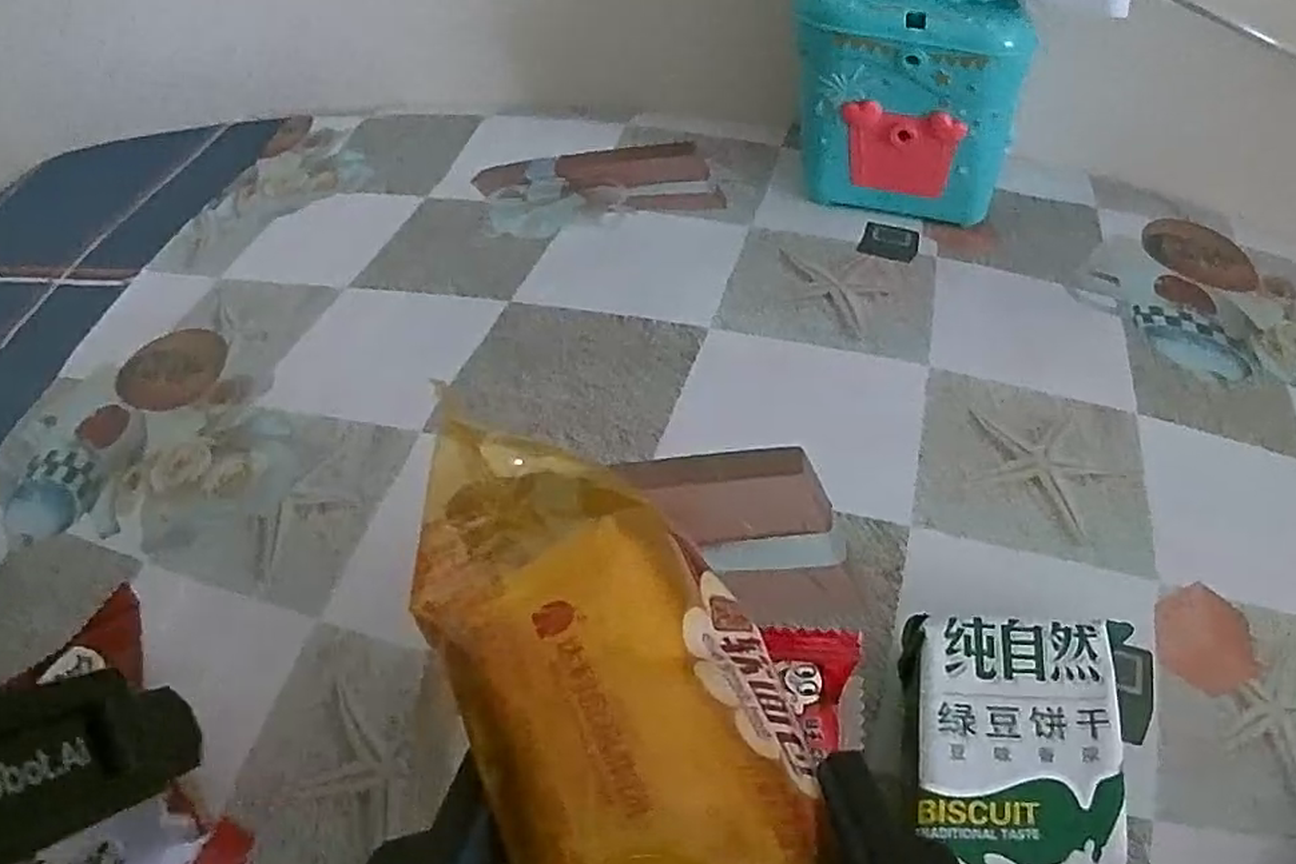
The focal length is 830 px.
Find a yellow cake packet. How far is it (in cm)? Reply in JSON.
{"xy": [628, 716], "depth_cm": 10.2}
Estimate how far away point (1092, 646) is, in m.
0.145
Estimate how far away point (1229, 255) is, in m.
0.261
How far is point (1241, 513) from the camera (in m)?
0.190
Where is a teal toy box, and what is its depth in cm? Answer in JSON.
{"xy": [910, 71], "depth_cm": 22.0}
